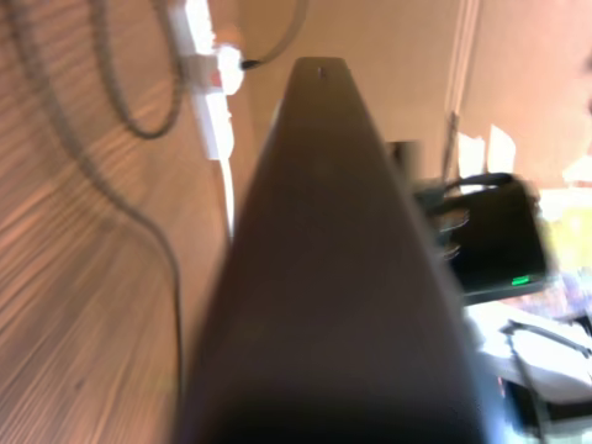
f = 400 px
Operator: Pixel 136,374 and pixel 274,62: how much farther off is the second one? I need it in meters. Round it. Answer in JSON.
Robot: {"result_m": 0.51}
Operator: farther from camera: pixel 579,213 or pixel 5,228? Answer in JSON.
Robot: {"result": "pixel 579,213"}
Operator: What's the additional depth of pixel 228,96 compared with pixel 100,226? I need it in meters. Round it. Answer in JSON.
Robot: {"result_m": 0.37}
